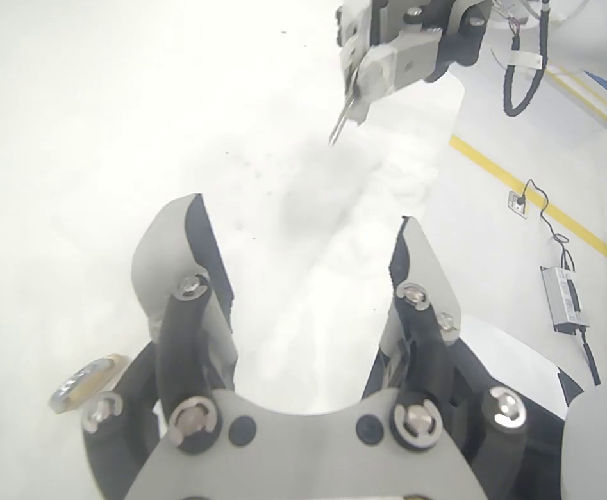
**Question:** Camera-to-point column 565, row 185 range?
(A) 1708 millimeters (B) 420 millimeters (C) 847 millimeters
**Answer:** (A) 1708 millimeters

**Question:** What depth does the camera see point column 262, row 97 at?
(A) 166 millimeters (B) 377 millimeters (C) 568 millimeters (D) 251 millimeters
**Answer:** (B) 377 millimeters

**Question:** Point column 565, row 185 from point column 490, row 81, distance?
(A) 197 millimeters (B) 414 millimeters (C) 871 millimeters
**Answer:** (C) 871 millimeters

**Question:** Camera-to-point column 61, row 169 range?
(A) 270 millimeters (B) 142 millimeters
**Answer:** (A) 270 millimeters

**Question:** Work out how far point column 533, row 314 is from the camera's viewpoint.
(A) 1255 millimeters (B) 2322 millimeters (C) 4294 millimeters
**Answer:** (A) 1255 millimeters

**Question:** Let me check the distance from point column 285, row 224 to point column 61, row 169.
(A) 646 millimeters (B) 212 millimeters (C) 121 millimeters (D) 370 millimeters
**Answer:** (B) 212 millimeters

